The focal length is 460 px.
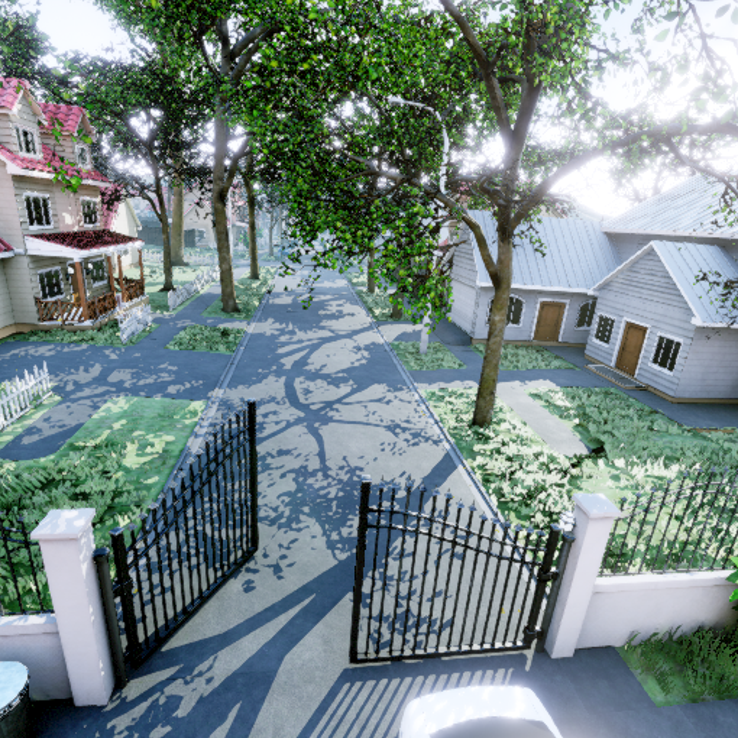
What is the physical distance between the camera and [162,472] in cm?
1067

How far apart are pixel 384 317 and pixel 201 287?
46.5 ft

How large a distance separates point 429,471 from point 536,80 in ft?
27.2

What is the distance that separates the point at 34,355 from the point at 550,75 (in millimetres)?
18307

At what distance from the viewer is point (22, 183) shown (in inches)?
753

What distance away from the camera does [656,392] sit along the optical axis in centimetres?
1777

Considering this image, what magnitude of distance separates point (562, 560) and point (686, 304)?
14.7m

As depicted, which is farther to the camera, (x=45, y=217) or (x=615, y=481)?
(x=45, y=217)

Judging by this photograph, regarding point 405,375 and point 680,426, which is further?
point 405,375

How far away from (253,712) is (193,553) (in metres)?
3.29

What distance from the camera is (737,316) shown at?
14544mm

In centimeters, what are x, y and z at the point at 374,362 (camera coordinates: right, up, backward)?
(26, 22, -2026)

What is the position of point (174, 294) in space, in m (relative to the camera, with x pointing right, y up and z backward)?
(-11.14, 4.18, -27.37)

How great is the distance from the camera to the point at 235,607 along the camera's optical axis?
7036 mm

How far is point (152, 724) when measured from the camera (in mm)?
5300

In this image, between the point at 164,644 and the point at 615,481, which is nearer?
the point at 164,644

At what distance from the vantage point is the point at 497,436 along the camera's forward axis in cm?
1360

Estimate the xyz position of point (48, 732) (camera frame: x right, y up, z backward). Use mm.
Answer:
(-3646, -4161, -5162)

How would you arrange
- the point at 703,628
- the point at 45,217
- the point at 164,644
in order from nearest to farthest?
the point at 164,644 → the point at 703,628 → the point at 45,217

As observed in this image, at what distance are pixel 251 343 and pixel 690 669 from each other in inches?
762

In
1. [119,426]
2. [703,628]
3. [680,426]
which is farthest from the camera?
[680,426]

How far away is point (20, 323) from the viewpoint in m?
20.1

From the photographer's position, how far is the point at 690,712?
571 centimetres
